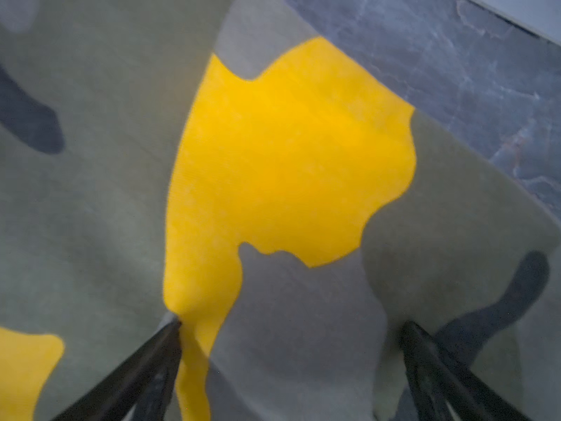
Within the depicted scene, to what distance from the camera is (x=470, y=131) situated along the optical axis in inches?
4.45

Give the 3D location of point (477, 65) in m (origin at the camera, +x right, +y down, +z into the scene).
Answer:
(0.098, -0.068, 0.111)

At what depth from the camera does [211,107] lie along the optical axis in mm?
87

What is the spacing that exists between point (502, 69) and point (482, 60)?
0.44 inches

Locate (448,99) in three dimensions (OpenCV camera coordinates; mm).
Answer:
(84, -52, 113)

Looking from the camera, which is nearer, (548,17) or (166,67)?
(166,67)

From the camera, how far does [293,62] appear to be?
88mm

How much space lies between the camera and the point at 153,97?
0.084 meters

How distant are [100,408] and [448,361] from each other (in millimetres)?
95

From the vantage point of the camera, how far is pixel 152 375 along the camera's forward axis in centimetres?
8.4

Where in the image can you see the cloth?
(288, 164)

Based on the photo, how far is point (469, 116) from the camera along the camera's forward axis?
0.113 metres

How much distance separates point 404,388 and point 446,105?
126mm

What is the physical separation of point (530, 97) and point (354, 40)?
3.63 inches

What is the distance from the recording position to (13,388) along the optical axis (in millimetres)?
103

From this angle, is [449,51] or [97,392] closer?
[97,392]

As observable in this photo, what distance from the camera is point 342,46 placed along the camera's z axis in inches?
4.40

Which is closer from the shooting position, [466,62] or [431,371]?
[431,371]
